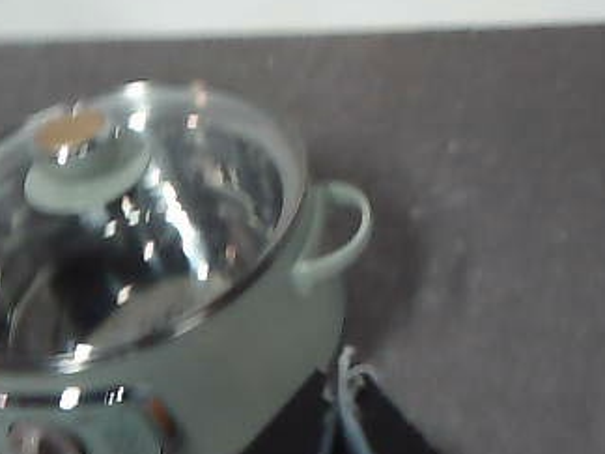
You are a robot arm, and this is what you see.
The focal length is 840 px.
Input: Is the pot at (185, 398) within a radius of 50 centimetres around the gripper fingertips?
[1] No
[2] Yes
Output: 2
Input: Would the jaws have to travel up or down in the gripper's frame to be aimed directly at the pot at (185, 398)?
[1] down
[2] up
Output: 1
